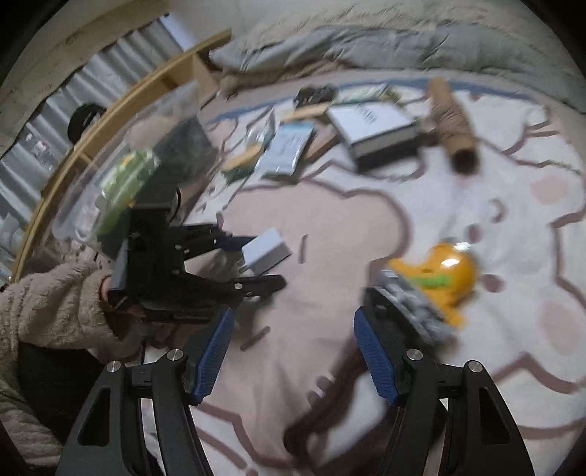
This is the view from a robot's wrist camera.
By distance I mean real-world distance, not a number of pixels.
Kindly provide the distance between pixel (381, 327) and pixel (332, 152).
around 27.8cm
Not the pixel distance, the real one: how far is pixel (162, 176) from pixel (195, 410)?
around 23.7cm
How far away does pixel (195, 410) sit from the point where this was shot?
around 18.3cm
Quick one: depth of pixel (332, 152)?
around 30.4cm
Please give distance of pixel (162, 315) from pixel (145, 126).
around 39.9cm
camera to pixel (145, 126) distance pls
around 32.9cm
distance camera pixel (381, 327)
around 9.1cm
